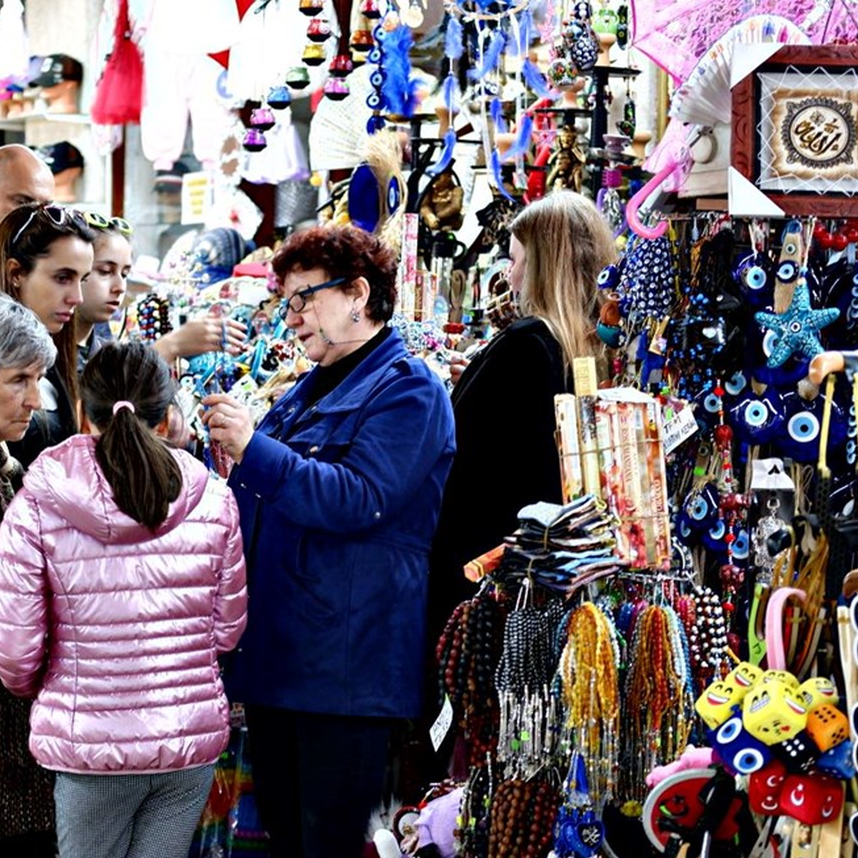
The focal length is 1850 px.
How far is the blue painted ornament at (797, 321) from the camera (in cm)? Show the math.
Endpoints: (766, 367), (837, 308)
Actual size ≈ 16.0 cm
Size in the image = sqrt((837 - 766)^2 + (367 - 308)^2) = 92 px
Depth = focal length * actual size / size in the image = 1850 * 16.0 / 92 = 321.7 cm
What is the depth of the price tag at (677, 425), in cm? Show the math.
Endpoints: (667, 404), (667, 454)
Actual size ≈ 8.5 cm
Size in the image = 454 - 404 = 50 px
Depth = focal length * actual size / size in the image = 1850 * 8.5 / 50 = 314.5 cm
